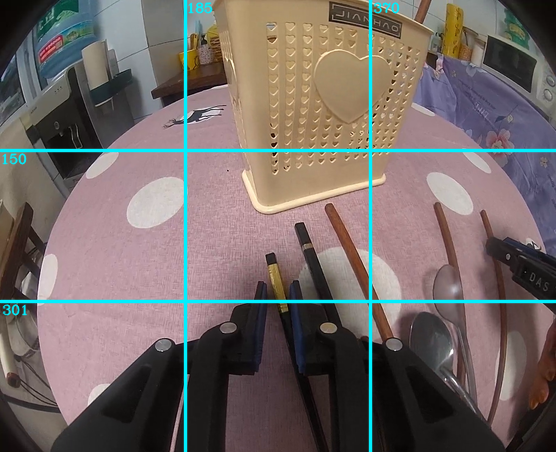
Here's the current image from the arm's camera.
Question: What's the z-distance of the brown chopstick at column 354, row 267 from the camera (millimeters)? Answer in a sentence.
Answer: The brown chopstick at column 354, row 267 is at a depth of 135 mm.

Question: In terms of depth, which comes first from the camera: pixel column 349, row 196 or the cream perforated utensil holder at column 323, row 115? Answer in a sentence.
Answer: Between pixel column 349, row 196 and the cream perforated utensil holder at column 323, row 115, the lens is nearest to the cream perforated utensil holder at column 323, row 115.

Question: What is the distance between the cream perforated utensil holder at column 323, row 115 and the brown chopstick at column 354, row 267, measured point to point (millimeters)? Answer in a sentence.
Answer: A straight line from the cream perforated utensil holder at column 323, row 115 to the brown chopstick at column 354, row 267 would be 99 mm long.

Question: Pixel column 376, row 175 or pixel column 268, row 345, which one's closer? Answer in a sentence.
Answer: Looking at pixel column 268, row 345 and pixel column 376, row 175, the camera sits closer to pixel column 268, row 345.

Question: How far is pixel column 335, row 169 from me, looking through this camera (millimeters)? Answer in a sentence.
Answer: The camera sees pixel column 335, row 169 at a depth of 154 mm.

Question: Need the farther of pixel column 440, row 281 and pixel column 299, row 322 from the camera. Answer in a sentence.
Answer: Of pixel column 440, row 281 and pixel column 299, row 322, the more remote from the camera is pixel column 440, row 281.

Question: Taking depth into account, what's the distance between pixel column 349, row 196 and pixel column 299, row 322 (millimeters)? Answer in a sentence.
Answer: The vector from pixel column 349, row 196 to pixel column 299, row 322 has a length of 128 mm.

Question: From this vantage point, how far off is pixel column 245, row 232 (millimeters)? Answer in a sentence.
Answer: Relative to the camera, pixel column 245, row 232 sits at a depth of 157 mm.

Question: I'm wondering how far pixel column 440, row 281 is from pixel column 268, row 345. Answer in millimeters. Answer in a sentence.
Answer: The straight-line distance between pixel column 268, row 345 and pixel column 440, row 281 is 118 mm.

